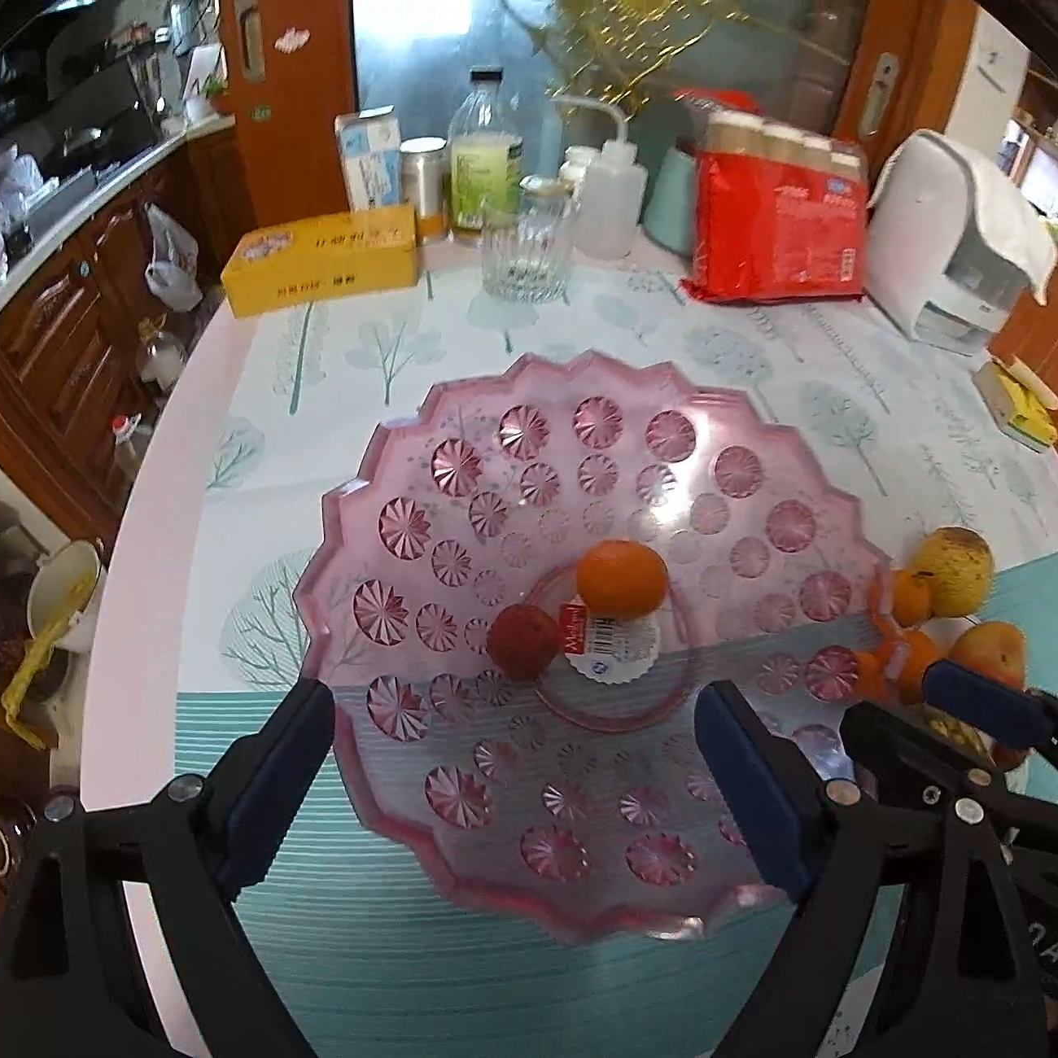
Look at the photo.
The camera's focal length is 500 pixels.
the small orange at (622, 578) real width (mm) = 44
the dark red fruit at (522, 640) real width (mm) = 33
